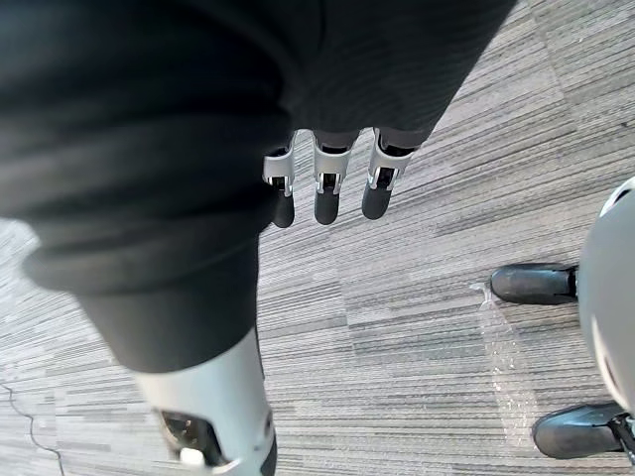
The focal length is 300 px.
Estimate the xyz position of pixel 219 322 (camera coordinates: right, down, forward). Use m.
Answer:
(-0.019, 0.015, 0.063)

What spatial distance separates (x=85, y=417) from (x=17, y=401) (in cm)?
73.6

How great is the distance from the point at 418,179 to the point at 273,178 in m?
0.527

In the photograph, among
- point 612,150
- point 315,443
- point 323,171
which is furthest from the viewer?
point 315,443

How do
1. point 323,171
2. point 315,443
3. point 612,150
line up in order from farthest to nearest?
point 315,443
point 612,150
point 323,171

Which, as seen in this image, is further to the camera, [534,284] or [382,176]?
[534,284]

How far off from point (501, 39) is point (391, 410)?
742 mm

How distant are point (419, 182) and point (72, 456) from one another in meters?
1.606

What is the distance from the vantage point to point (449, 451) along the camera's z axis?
0.558 metres

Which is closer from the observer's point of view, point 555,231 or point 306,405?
point 555,231

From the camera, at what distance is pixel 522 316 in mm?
520

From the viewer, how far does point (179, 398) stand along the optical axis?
0.063 m

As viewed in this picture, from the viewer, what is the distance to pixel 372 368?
2.034 ft

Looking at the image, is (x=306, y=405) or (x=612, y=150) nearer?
(x=612, y=150)

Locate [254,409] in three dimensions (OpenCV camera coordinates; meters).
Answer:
(-0.015, 0.041, 0.077)

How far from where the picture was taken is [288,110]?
2.47 inches

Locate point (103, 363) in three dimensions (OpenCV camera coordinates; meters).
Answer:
(-0.754, 0.413, 1.076)

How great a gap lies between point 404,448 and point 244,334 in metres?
0.675

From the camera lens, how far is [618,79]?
18.28 inches

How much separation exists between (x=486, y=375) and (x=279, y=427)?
0.481 metres

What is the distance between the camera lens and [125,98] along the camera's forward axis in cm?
3.9

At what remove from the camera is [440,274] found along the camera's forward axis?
0.580m

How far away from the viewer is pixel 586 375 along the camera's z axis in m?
0.476
